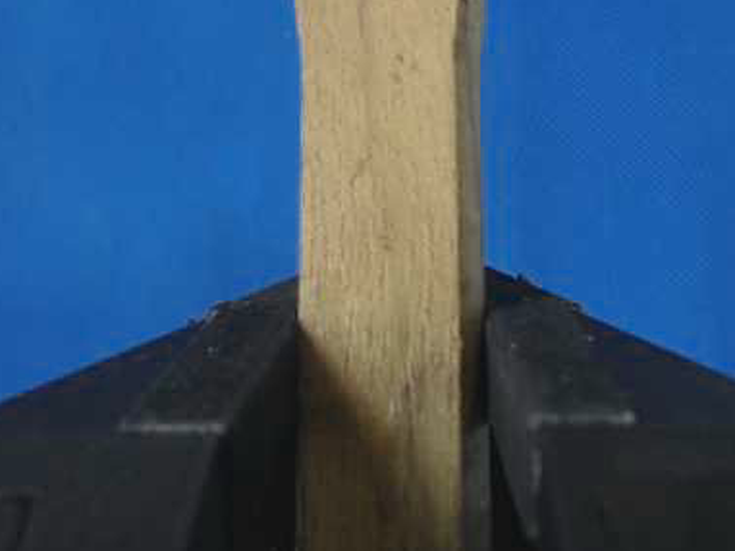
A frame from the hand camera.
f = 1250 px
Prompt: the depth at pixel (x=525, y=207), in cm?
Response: 28.0 cm, roughly.

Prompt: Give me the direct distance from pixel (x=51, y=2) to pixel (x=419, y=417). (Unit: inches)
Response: About 8.9 in.

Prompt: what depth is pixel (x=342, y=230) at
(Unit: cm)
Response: Maybe 12.7 cm.

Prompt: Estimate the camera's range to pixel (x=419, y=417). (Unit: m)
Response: Maybe 0.123 m.

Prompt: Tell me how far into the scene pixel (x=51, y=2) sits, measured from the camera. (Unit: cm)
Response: Roughly 31.6 cm.

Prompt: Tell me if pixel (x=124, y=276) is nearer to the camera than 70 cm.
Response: Yes

